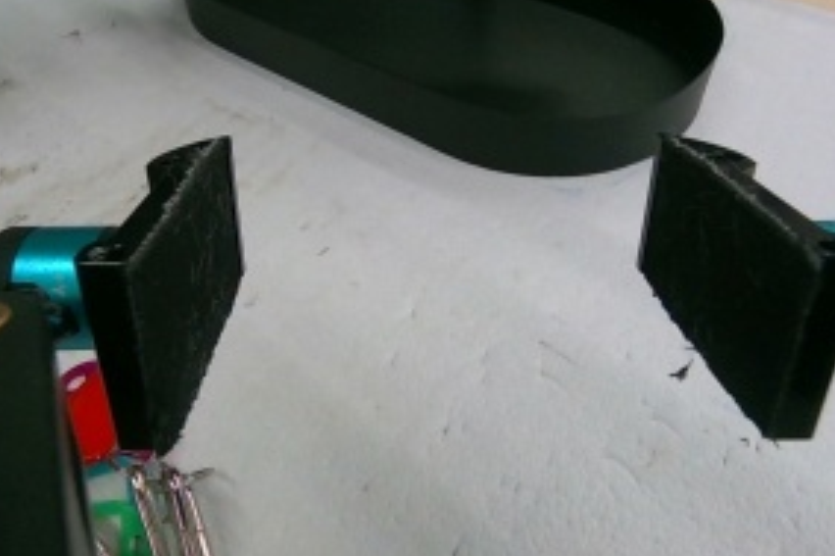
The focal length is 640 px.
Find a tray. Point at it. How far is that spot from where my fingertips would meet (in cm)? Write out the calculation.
Where the fingertips would meet: at (440, 251), depth ~ 11.2 cm
Tray: at (460, 39), depth ~ 32.9 cm
Ahead = object depth - fingertip depth = 32.9 - 11.2 = 21.7 cm
Right of the fingertips ~ 2.7 cm
Down from the fingertips ~ -9.6 cm
Distance = sqrt(ahead**2 + right**2 + down**2) = sqrt(21.7**2 + 2.7**2 + (-9.6)**2) = 23.9 cm
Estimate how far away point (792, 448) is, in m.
0.177
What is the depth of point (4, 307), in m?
0.071
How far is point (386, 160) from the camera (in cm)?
26.8
